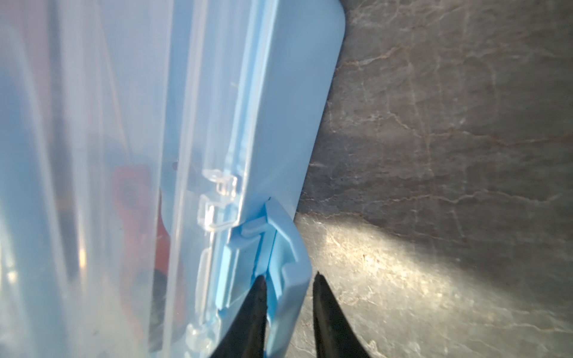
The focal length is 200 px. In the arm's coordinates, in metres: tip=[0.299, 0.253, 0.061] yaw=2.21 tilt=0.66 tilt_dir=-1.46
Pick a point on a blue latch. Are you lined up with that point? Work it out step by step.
Blue latch: at (257, 255)
Spot straight below the gripper: (329, 245)
Offset right in the image ≈ -0.013 m
Offset up in the image ≈ 0.015 m (measured parallel to the ground, though from here the point appears below the landing spot)
Image right, in the arm's axes = (cos(yaw), sin(yaw)) = (cos(2.21), sin(2.21)) = (-0.597, 0.803)
Image up, in the arm's axes = (-sin(yaw), cos(yaw)) = (-0.803, -0.597)
Move = offset right · image right + offset up · image up = -0.013 · (-0.597, 0.803) + 0.015 · (-0.803, -0.597) = (-0.004, -0.019) m
Target = tip + move = (0.299, 0.253) + (-0.004, -0.019) = (0.295, 0.234) m
Distance to move = √((-0.004)² + (-0.019)²) = 0.019 m
Lined up (within 0.02 m)? 0.019 < 0.02, so yes
